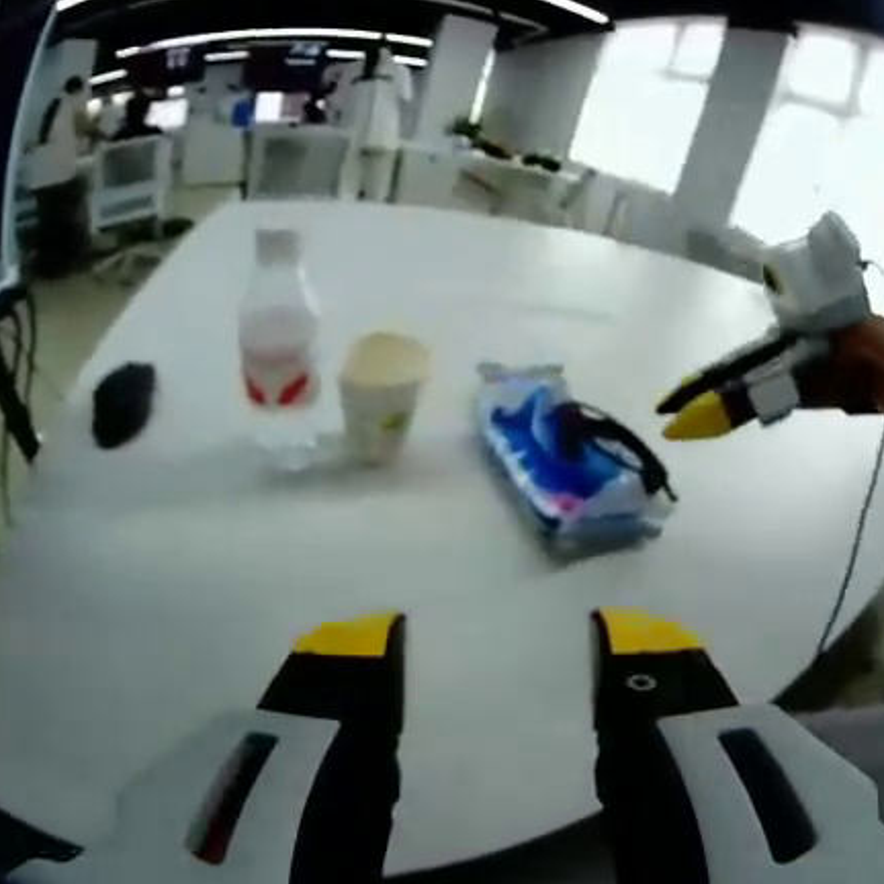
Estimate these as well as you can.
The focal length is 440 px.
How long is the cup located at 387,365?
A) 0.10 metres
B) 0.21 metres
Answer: A) 0.10 metres
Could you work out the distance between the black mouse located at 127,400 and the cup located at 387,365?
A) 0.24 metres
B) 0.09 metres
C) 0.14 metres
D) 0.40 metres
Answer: A) 0.24 metres
